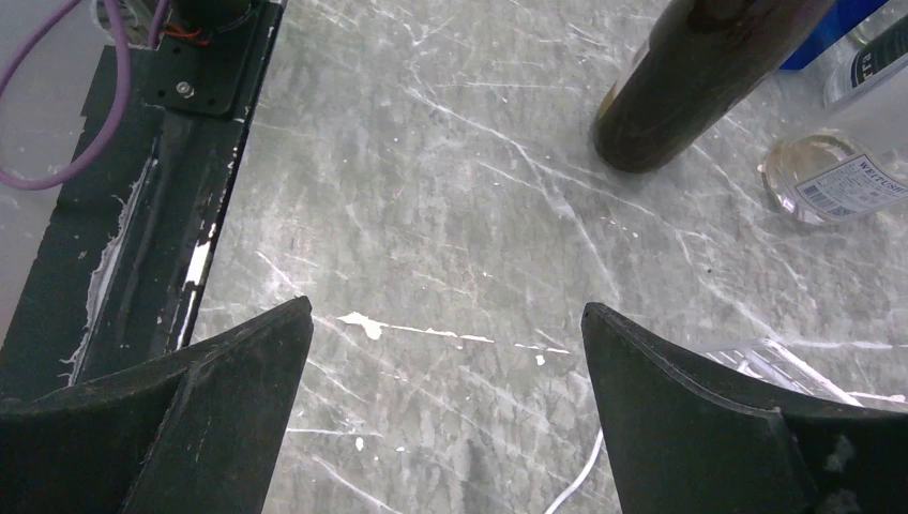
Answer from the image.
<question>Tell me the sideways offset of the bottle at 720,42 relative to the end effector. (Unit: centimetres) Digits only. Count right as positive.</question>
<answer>+14.3</answer>
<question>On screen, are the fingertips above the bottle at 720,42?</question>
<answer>no</answer>
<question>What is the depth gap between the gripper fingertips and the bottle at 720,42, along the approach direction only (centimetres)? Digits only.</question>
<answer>16.4</answer>
